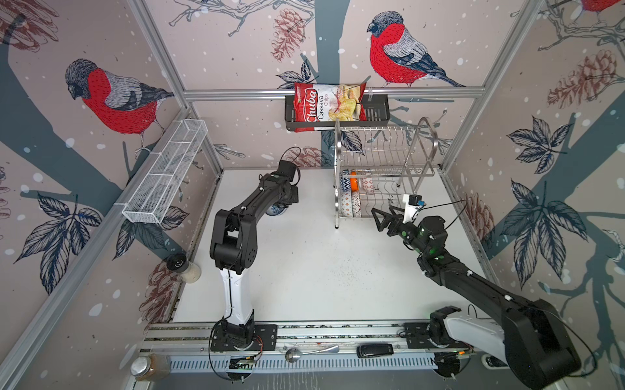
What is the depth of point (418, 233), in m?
0.67
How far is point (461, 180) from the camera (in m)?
1.15
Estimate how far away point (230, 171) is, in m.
1.28
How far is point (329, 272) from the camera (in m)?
0.89
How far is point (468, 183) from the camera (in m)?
1.12
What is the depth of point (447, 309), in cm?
67.5
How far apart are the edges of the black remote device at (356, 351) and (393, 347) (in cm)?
11.3
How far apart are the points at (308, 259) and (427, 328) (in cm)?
45.3
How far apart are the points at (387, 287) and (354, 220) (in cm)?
27.3
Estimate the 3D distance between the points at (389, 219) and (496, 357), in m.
0.38
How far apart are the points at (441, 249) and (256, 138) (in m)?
0.93
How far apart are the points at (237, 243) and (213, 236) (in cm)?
6.3
